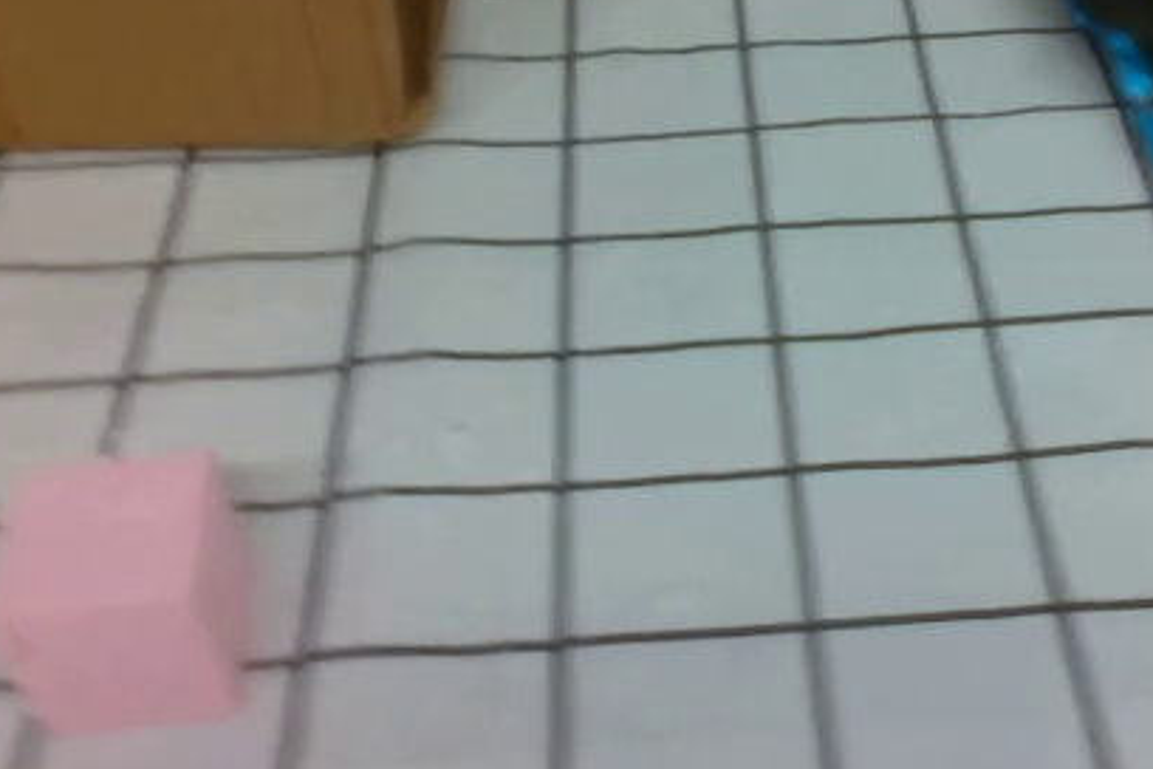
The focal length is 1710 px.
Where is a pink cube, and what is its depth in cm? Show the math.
Location: (120, 586)
Endpoints: (102, 459), (131, 728)
Apparent size = √((131 - 102)² + (728 - 459)²) = 271 px
True size ≈ 5.1 cm
Depth = focal length × true size / apparent size = 1710 × 5.1 / 271 = 32.2 cm
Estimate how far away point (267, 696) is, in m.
0.330
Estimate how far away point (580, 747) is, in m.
0.323
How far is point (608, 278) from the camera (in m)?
0.415
